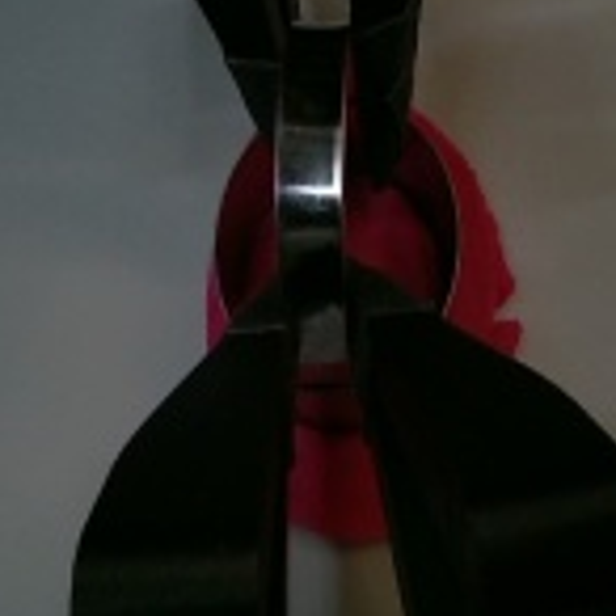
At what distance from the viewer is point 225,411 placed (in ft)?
0.326

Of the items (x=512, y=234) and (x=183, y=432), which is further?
(x=512, y=234)

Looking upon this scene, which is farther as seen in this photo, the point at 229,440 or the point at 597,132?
the point at 597,132

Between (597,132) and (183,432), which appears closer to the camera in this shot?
(183,432)

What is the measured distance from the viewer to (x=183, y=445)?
0.299ft

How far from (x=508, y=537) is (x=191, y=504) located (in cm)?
3.6

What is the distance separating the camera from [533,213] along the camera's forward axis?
15.5 centimetres

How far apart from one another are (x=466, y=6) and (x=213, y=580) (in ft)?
0.440

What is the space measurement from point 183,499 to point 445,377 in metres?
0.044

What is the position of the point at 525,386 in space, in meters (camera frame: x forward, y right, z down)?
(0.098, 0.032, 0.009)

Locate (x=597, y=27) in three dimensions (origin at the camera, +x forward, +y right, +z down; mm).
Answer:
(160, 73, -53)

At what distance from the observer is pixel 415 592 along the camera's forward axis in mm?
112

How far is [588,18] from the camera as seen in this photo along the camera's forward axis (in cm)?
16.1

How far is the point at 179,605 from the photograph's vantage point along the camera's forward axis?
7.3 cm

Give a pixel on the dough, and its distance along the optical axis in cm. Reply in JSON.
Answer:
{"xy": [339, 491], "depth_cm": 15.1}

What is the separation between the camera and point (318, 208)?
121 mm

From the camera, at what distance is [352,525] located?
0.490 feet
